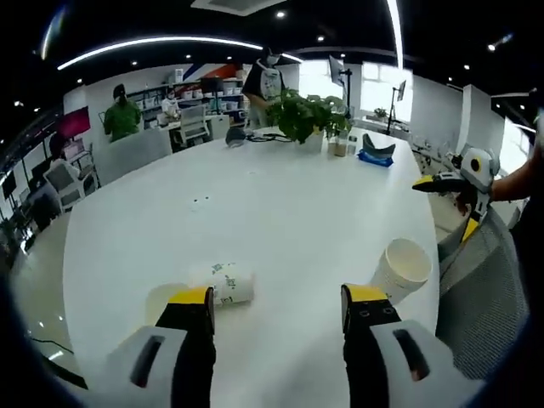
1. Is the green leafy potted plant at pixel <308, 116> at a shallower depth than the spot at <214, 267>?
No.
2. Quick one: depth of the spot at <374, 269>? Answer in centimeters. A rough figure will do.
27 centimeters.
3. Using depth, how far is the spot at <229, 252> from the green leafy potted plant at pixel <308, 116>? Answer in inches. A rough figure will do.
24 inches.
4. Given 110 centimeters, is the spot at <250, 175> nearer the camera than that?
Yes.
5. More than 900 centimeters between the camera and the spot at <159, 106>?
No.
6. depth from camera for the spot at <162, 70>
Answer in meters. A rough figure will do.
3.14 meters.
